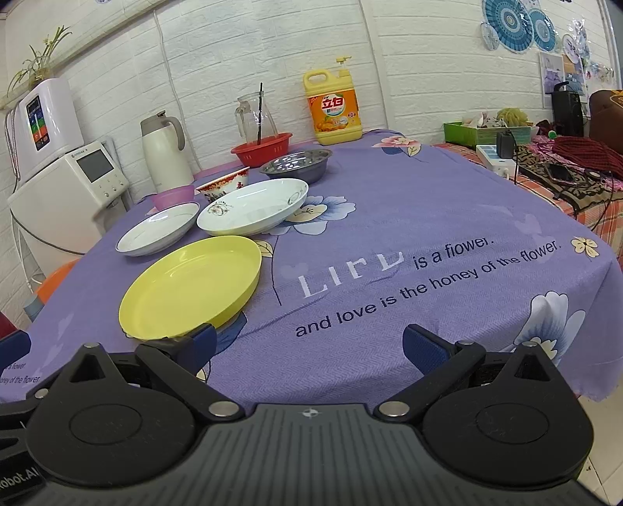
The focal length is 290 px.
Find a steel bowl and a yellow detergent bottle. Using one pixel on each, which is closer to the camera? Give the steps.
Steel bowl: pixel (303, 171), depth ≈ 50.1 cm
Yellow detergent bottle: pixel (331, 97), depth ≈ 76.2 cm
Comparison: 50.1 < 76.2
Answer: steel bowl
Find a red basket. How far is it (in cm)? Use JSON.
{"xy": [252, 153], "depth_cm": 75.2}
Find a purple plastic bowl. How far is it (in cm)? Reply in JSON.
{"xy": [182, 194], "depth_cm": 55.7}
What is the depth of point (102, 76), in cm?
68.7
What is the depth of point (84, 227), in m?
0.723
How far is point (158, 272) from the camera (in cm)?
35.3
